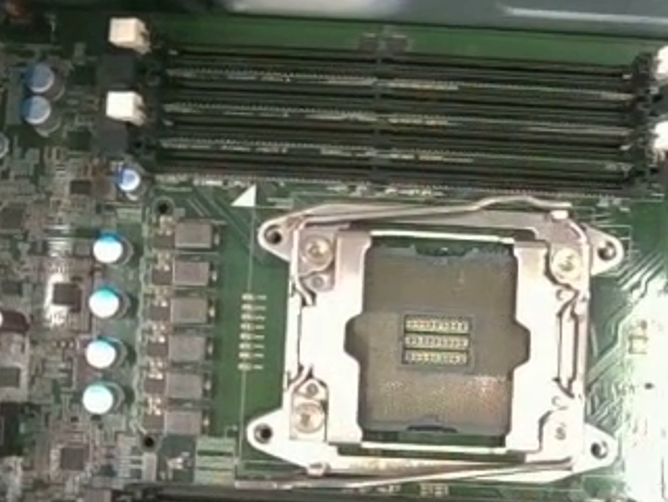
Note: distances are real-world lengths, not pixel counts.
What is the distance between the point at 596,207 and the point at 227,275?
0.107m

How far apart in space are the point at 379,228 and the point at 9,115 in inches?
4.43

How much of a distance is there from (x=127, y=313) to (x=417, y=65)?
0.108 m

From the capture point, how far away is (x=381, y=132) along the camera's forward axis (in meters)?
0.238

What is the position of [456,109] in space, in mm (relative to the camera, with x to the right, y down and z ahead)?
(35, -40, 238)

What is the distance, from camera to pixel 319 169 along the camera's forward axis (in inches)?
9.38

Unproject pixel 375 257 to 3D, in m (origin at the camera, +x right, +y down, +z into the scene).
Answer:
(0.012, 0.002, 0.232)

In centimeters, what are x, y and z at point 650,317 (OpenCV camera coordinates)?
(9.0, 1.9, 22.8)

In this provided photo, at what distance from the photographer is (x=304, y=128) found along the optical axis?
240 mm

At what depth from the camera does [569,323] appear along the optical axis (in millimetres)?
225

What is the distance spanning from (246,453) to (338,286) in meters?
0.054

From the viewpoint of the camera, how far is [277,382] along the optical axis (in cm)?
23.1

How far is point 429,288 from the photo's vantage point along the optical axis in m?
0.230

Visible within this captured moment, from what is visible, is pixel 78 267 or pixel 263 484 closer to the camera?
pixel 263 484

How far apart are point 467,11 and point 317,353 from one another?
4.16 inches

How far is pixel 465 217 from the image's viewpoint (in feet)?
0.765

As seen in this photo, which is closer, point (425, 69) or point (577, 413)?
point (577, 413)

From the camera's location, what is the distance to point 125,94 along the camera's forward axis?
22.7 centimetres

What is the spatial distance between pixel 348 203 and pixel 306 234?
16mm

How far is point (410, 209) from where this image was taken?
0.233 meters
